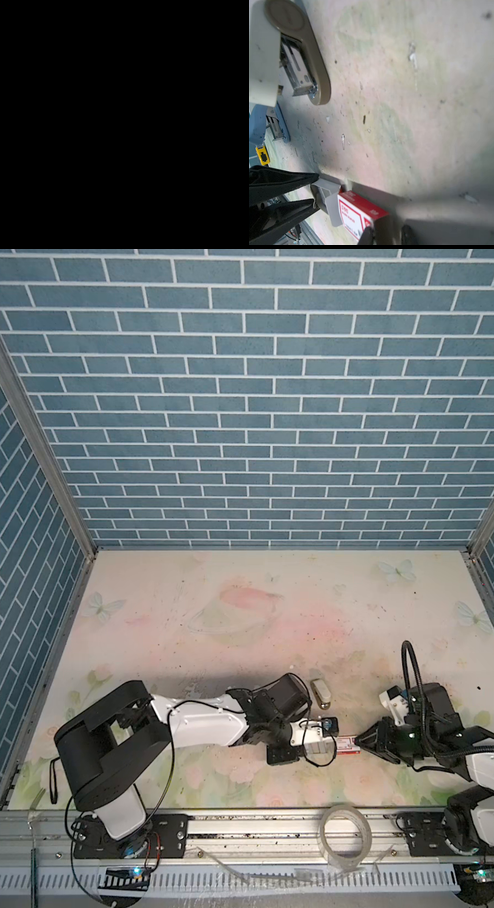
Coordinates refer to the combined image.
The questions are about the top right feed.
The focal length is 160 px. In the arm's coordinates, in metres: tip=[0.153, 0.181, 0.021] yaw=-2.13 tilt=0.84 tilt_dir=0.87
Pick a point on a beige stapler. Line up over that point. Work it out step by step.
Beige stapler: at (287, 50)
Where the gripper would land: (383, 234)
Gap right in the image ≈ -0.081 m
Gap up in the image ≈ 0.097 m
Image right, in the arm's axes = (cos(yaw), sin(yaw)) = (cos(-2.13), sin(-2.13)) = (-0.531, -0.848)
Image up, in the arm's axes = (-sin(yaw), cos(yaw)) = (0.848, -0.531)
Move = gap right · image right + gap up · image up = -0.081 · (-0.531, -0.848) + 0.097 · (0.848, -0.531) = (0.125, 0.017) m
New position = tip + move = (0.153, 0.181) + (0.125, 0.017) = (0.278, 0.198) m
Length of the move = √(0.125² + 0.017²) = 0.126 m
Lined up before moving (within 0.02 m)? 0.126 ≥ 0.02, so no
